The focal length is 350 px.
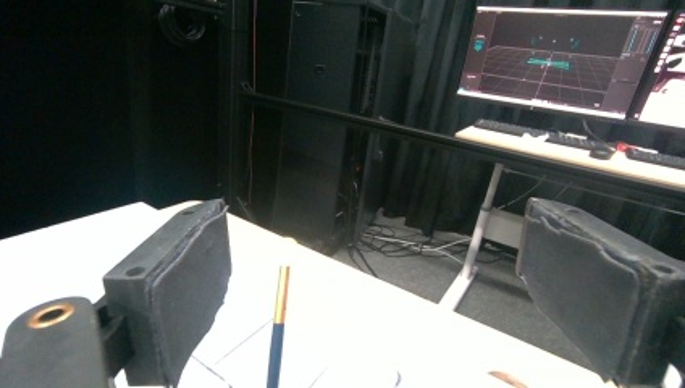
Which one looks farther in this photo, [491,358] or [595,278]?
[491,358]

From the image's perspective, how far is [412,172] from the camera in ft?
7.007

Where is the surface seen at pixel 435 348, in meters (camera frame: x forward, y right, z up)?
(0.372, 0.101, -0.163)

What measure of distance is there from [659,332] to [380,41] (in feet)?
5.284

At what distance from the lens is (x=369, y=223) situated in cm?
206.7

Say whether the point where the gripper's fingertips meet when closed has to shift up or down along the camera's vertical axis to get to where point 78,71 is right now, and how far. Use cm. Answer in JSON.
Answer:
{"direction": "up", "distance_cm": 37.7}

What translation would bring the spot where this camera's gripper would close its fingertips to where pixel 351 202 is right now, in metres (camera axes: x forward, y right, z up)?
(1.672, 0.044, -0.030)

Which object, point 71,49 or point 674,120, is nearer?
point 71,49

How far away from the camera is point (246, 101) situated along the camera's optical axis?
1.349m

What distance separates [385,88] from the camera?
160.1cm

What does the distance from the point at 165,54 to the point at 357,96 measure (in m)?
0.772

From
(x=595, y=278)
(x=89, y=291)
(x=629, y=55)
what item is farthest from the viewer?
(x=629, y=55)

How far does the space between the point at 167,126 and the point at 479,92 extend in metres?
1.260

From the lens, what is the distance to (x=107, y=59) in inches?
42.99

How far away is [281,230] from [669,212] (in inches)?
65.81

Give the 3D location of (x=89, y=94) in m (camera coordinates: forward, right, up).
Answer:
(1.082, -0.782, 0.313)

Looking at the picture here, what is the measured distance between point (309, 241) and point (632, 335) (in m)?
1.748

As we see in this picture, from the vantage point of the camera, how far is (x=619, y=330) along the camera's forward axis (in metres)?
0.066

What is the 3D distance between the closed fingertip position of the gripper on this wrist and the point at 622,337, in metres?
0.067

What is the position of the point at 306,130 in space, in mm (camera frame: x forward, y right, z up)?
(1599, -158, 296)

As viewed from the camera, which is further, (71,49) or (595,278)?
(71,49)

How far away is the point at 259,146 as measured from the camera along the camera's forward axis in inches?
61.12

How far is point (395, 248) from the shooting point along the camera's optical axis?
198.7 centimetres

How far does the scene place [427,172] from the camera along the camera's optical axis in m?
2.081

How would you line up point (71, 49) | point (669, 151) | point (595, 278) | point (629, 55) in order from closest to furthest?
1. point (595, 278)
2. point (71, 49)
3. point (629, 55)
4. point (669, 151)

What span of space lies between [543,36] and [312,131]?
97.9 centimetres

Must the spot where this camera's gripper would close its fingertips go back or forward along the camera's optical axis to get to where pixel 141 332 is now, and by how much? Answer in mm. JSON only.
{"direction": "back", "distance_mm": 49}
